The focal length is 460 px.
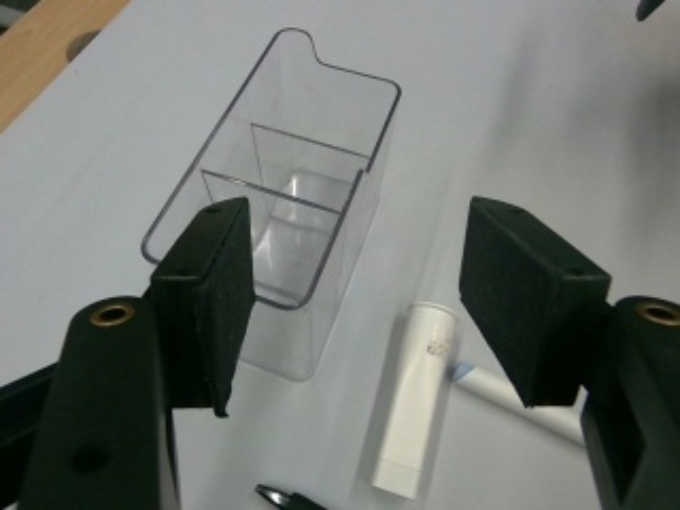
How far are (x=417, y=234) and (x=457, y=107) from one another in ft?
0.36

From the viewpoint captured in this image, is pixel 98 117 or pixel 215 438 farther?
pixel 98 117

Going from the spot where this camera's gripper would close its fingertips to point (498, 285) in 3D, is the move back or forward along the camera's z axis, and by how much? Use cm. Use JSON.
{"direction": "back", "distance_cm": 2.0}

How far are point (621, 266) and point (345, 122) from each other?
0.591 feet

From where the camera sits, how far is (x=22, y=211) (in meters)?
0.28

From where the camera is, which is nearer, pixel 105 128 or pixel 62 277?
pixel 62 277

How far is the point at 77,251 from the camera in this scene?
0.27m

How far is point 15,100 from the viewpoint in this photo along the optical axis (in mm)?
345

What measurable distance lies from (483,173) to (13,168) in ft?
1.00

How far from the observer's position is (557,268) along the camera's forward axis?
0.08 metres

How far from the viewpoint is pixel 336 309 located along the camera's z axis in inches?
9.44

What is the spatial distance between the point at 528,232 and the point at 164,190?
0.25 m

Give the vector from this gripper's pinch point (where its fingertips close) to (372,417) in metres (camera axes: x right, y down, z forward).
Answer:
(0.009, 0.078, 0.117)

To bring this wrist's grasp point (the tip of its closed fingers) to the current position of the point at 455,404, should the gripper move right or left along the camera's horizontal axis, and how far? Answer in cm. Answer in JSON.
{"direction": "right", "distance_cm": 5.1}

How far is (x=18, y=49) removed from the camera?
37.4 centimetres

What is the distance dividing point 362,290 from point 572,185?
15.5 centimetres

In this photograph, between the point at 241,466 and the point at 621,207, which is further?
the point at 621,207

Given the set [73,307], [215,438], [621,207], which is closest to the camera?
[215,438]

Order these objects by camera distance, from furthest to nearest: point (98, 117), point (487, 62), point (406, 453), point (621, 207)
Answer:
point (487, 62)
point (98, 117)
point (621, 207)
point (406, 453)

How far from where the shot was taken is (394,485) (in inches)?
7.73

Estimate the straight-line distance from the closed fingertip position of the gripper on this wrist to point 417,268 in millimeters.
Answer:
161

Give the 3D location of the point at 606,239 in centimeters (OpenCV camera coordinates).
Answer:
(16.0, -1.0, 28.0)

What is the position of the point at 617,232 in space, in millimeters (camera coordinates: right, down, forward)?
(167, -14, 282)

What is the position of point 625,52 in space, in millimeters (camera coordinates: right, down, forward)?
(219, -156, 357)

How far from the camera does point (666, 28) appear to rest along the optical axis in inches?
14.56

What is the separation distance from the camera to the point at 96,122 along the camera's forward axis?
31.3 centimetres
